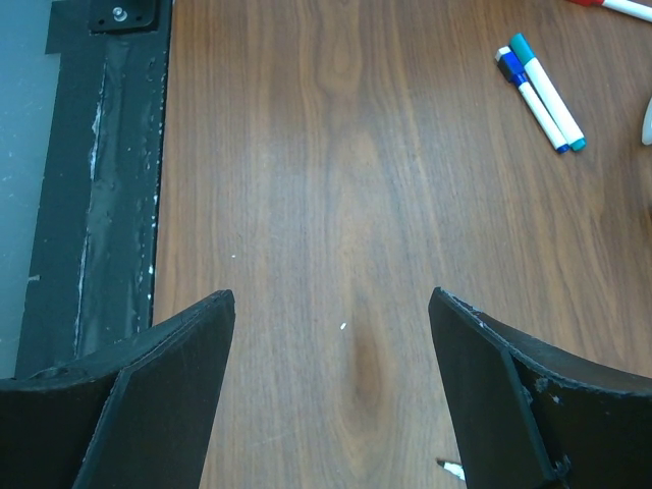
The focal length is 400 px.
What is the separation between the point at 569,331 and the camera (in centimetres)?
30.9

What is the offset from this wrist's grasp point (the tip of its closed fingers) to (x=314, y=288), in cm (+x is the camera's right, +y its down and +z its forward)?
(-1.5, 1.4, 18.4)

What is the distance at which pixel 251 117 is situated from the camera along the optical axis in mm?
377

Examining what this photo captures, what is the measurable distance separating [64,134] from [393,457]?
16.22 inches

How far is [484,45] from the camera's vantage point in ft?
1.237

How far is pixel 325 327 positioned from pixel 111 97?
0.307 m

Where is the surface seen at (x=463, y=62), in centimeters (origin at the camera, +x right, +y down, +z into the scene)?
(12.1, -17.7, 37.5)

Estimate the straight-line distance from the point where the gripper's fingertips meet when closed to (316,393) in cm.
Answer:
18.9

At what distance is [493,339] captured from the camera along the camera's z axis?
9.5 cm

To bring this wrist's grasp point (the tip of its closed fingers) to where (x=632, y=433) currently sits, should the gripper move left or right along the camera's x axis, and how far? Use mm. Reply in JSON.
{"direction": "right", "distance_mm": 41}

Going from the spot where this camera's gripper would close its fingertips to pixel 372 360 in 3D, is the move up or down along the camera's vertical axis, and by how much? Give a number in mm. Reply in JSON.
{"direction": "down", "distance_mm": 68}

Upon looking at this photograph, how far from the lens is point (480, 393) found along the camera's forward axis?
0.098 meters

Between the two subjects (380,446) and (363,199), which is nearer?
(380,446)

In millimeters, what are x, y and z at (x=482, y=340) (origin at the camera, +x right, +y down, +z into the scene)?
(36, 22, 96)

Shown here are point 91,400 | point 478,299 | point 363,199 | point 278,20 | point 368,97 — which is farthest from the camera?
point 278,20

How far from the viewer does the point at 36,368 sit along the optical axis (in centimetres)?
32.7

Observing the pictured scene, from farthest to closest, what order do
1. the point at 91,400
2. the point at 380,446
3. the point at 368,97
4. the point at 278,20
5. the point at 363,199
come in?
the point at 278,20 → the point at 368,97 → the point at 363,199 → the point at 380,446 → the point at 91,400

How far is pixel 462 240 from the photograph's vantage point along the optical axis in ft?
1.093

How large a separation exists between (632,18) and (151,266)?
49.6 centimetres

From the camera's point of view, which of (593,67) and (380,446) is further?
(593,67)

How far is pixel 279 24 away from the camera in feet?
1.317

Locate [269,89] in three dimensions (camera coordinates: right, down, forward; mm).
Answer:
(-62, -155, 384)

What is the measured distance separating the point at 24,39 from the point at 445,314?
0.517 meters

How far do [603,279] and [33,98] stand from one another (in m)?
0.549

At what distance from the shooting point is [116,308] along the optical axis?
0.338 metres

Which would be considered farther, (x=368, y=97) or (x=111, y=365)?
(x=368, y=97)

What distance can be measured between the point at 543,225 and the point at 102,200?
387 millimetres
